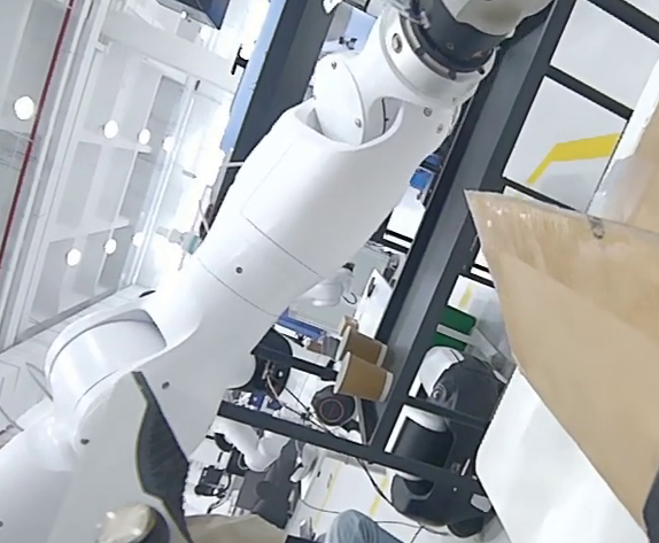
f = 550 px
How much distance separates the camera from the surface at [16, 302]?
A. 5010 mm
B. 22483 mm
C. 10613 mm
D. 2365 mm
A
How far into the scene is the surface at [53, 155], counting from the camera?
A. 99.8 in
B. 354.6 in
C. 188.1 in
C
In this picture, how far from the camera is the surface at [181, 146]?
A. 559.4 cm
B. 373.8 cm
A
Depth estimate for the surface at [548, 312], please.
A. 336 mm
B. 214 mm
B
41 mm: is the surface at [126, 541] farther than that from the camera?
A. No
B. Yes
B
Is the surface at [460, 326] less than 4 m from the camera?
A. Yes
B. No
A
